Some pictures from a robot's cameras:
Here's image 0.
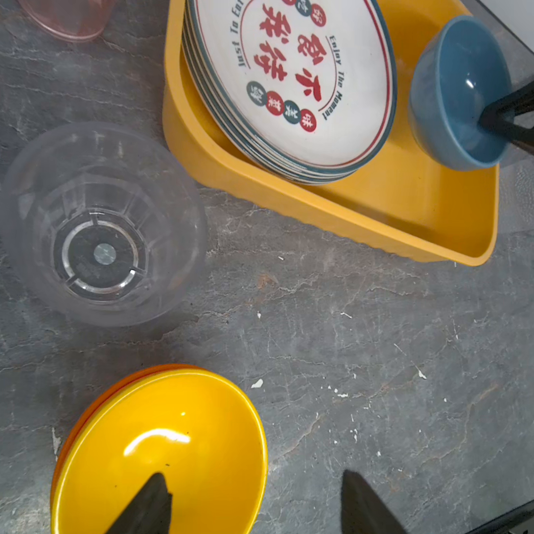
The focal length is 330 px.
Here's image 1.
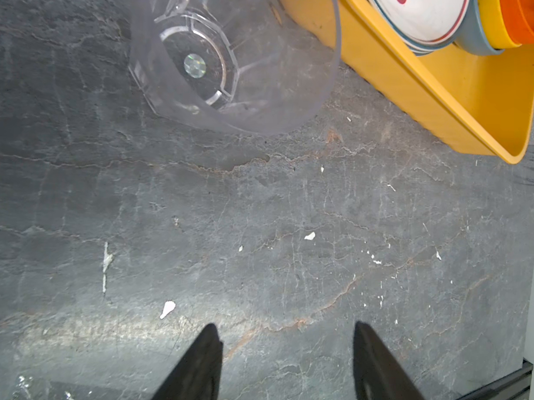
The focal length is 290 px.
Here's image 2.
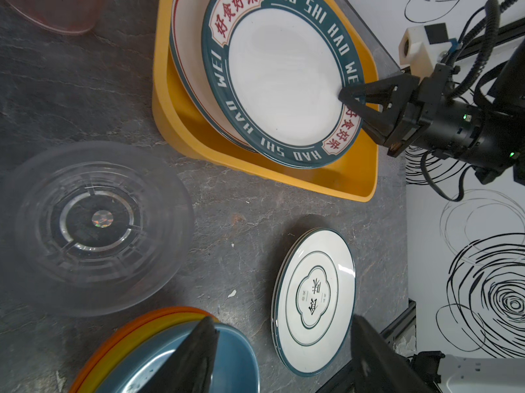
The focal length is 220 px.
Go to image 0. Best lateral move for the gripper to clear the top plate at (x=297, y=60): left.
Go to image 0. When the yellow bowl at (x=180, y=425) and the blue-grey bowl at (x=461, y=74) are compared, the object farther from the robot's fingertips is the blue-grey bowl.
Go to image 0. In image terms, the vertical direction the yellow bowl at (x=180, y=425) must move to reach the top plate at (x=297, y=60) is up.
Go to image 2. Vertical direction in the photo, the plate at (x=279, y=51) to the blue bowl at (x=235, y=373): down.
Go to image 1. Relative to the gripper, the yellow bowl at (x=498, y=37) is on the right.
